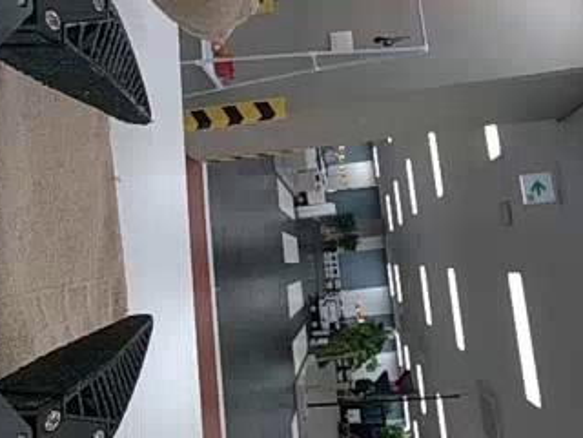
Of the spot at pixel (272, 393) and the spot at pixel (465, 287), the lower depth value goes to the spot at pixel (272, 393).
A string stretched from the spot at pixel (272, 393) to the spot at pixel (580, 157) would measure 3.93 m.
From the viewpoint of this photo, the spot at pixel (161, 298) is 0.54 m away.
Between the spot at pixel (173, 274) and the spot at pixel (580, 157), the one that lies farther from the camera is the spot at pixel (580, 157).
